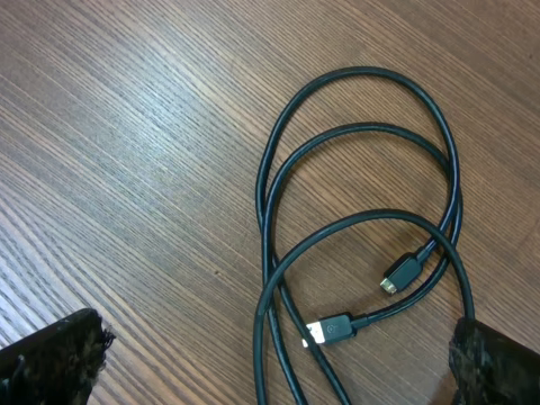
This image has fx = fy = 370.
<question>Assuming grippers parked at each side edge of the image and the closer one picks things up, will the left gripper pick up the black connector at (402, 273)?</question>
<answer>no</answer>
<question>Would the black connector sit on the left once the photo is rotated through 180 degrees?</question>
<answer>yes</answer>
